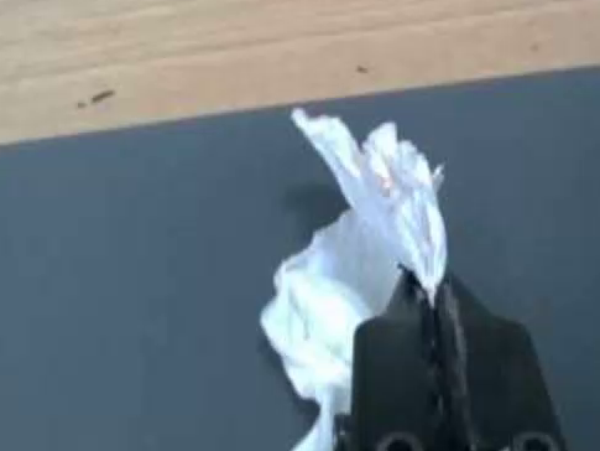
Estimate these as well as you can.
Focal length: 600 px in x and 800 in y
Give me the range from the camera to the point at (154, 29).
Answer: From where the picture was taken, the point at (154, 29) is about 22.4 centimetres away.
Give me the range from the camera to the point at (465, 103).
Answer: From where the picture was taken, the point at (465, 103) is about 16.5 centimetres away.
Give me the range from the camera to the point at (175, 109).
Answer: From where the picture was taken, the point at (175, 109) is about 19.4 centimetres away.
